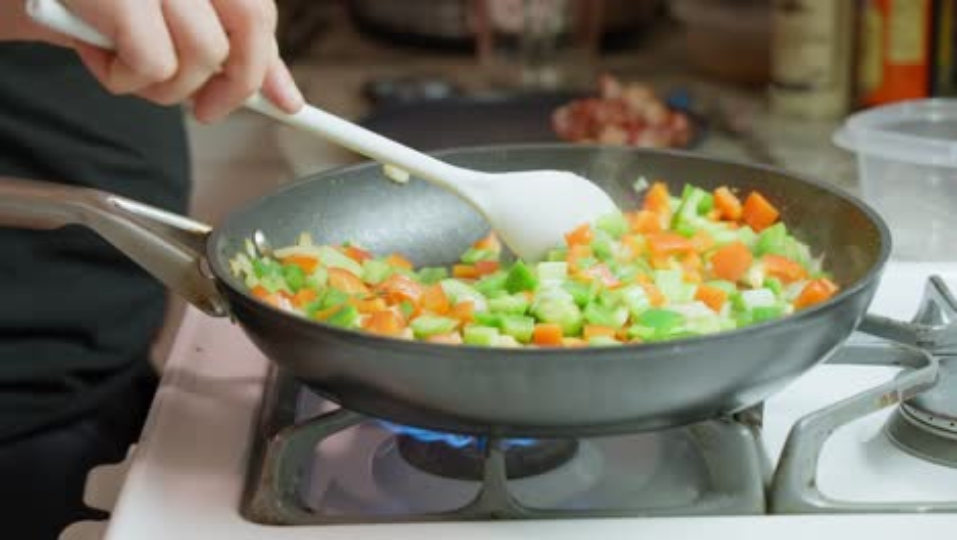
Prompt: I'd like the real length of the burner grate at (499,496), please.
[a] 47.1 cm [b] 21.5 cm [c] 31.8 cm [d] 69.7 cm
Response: [b]

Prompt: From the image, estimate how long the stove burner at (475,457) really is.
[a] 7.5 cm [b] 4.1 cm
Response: [a]

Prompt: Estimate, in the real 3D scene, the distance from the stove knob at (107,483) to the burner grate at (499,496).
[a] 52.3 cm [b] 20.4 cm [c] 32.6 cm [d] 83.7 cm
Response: [b]

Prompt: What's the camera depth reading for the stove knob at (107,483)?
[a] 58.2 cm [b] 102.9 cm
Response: [b]

